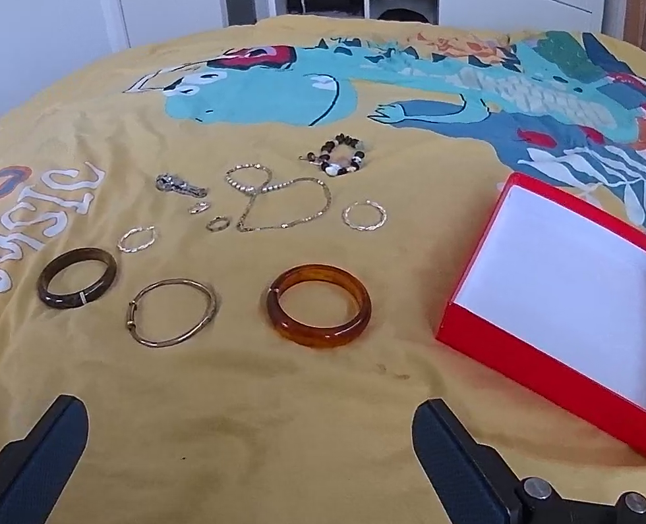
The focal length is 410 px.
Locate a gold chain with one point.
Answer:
(285, 210)

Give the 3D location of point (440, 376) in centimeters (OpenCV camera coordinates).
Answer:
(7.7, 7.1, 24.6)

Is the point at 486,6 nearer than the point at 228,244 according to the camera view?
No

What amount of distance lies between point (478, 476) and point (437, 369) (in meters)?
0.18

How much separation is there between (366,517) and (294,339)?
126 millimetres

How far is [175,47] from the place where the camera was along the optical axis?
39.76 inches

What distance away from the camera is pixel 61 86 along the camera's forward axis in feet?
2.78

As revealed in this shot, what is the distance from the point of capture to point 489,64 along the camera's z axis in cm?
79.3

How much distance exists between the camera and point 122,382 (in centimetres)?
23.3

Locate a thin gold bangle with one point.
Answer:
(172, 310)

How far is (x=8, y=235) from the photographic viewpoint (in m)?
0.35

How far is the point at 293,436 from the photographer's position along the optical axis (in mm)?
215

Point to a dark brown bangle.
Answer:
(78, 279)

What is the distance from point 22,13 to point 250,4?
45.32 inches

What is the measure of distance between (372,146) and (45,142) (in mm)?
513

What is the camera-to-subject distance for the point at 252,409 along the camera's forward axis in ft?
0.74

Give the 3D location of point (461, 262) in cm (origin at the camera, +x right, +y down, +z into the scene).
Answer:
(11.6, 0.0, 32.5)

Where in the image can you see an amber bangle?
(319, 304)

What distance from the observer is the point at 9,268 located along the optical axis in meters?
0.30

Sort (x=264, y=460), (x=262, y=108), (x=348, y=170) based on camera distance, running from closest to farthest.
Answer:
(x=264, y=460) < (x=348, y=170) < (x=262, y=108)

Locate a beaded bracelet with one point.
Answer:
(338, 157)

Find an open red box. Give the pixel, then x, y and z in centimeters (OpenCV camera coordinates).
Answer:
[577,309], at (21.6, 3.5, 29.2)

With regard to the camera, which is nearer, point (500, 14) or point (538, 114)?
point (538, 114)
